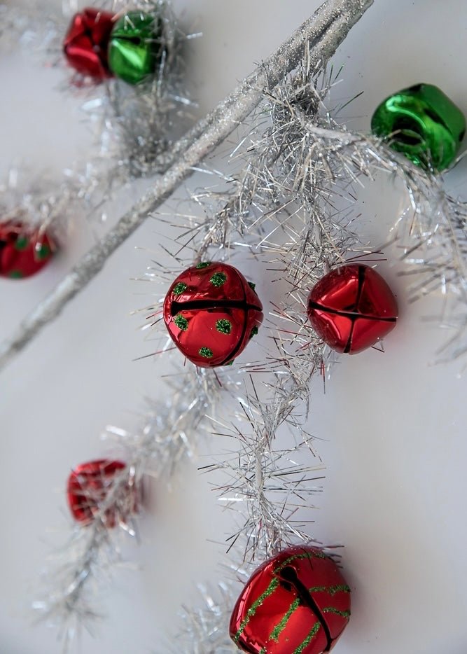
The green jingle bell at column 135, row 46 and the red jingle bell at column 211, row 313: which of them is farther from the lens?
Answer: Probably the green jingle bell.
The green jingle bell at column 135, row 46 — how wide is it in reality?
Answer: Best guess: 1.9 cm.
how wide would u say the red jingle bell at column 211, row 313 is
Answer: Close to 2.4 cm.
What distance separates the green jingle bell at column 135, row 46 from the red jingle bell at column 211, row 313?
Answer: That's roughly 8.6 cm.
